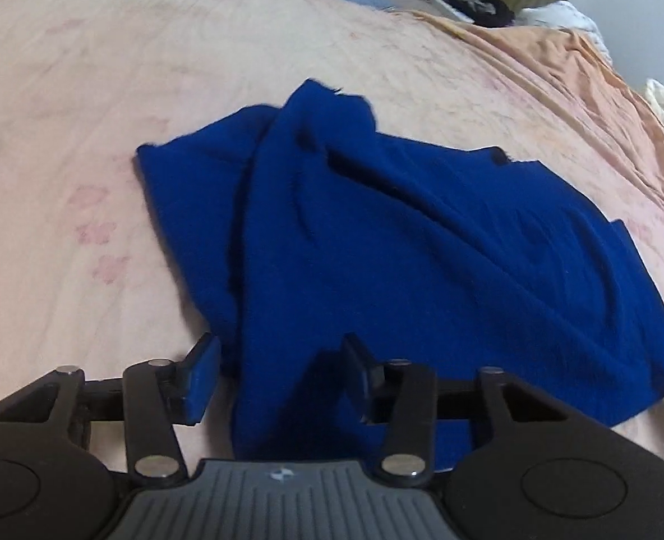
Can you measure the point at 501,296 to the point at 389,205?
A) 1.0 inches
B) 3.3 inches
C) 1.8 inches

B) 3.3 inches

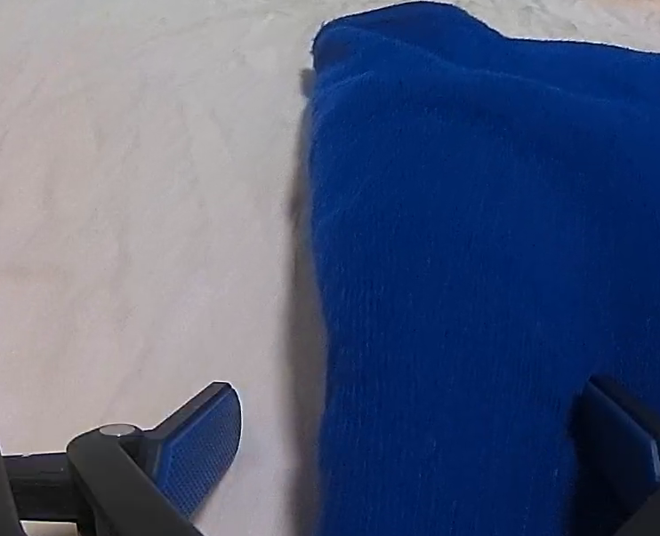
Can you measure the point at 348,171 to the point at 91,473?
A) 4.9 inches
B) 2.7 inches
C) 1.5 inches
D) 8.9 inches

A) 4.9 inches

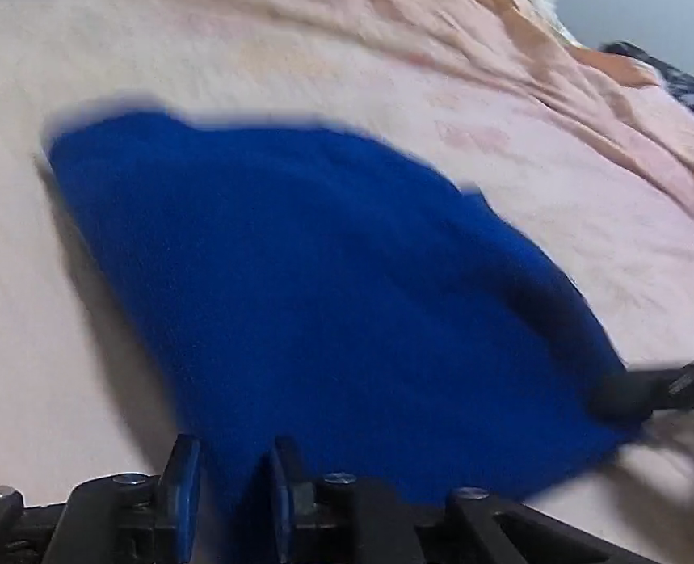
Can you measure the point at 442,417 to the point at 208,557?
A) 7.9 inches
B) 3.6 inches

B) 3.6 inches

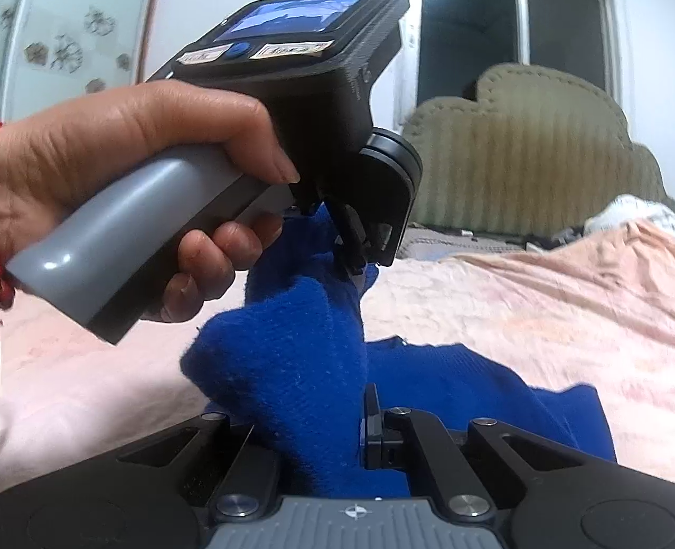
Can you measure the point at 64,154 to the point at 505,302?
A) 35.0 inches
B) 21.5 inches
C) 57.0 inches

B) 21.5 inches

